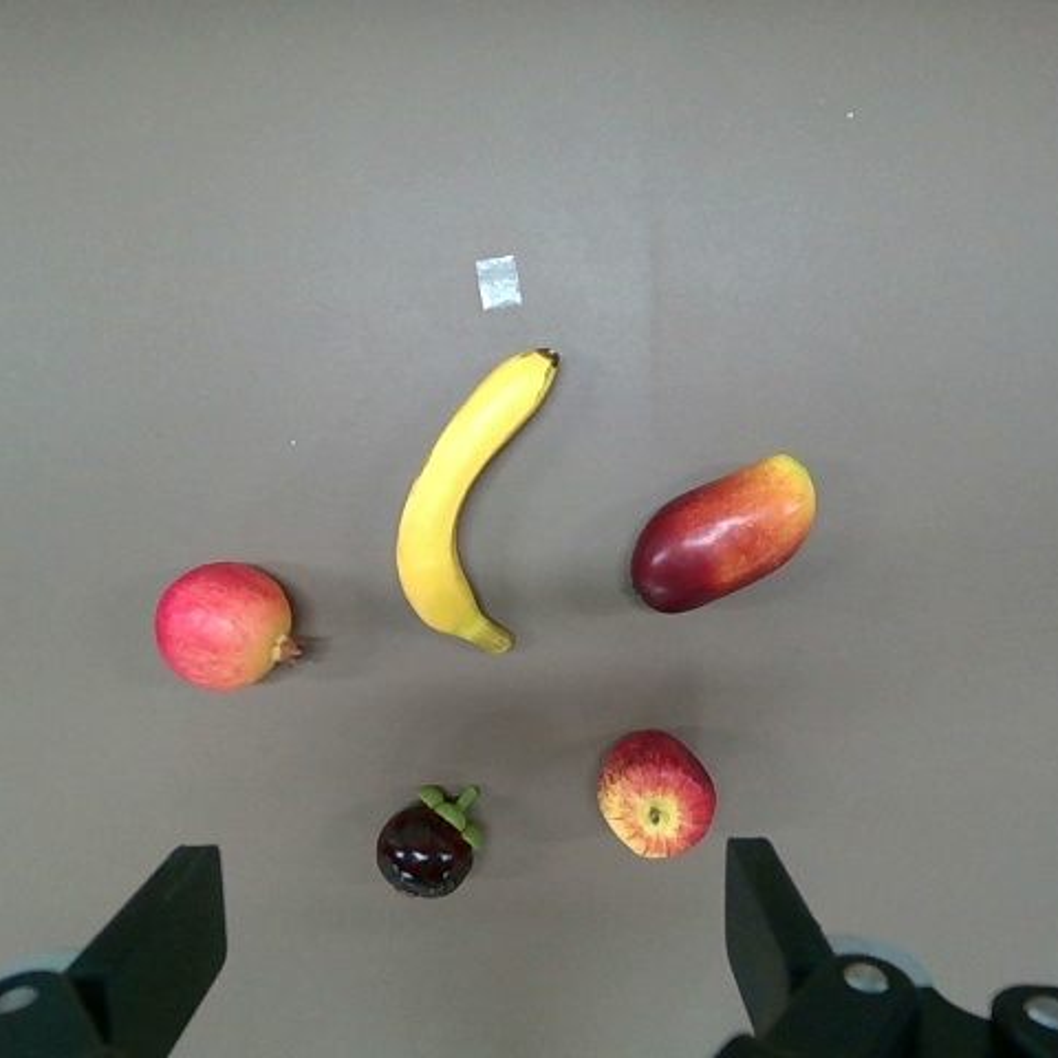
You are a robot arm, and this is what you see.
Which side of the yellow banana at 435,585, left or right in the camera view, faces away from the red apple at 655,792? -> Left.
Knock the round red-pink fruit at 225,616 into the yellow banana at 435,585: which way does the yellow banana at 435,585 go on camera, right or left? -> Right.
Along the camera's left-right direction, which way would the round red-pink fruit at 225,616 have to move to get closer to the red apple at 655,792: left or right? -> Right.
